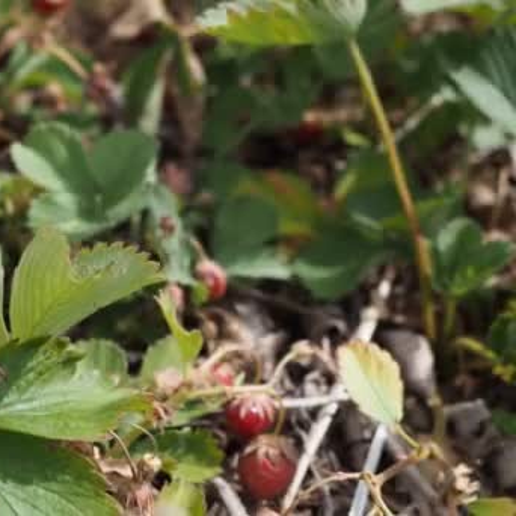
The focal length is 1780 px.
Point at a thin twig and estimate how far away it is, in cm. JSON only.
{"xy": [328, 412], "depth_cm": 47.1}
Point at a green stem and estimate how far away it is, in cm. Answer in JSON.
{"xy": [400, 189], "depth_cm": 48.9}
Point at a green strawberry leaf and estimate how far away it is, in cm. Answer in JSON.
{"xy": [56, 394], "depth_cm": 38.9}
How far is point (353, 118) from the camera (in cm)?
57.9
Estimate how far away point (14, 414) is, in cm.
38.5
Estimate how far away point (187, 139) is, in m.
0.570
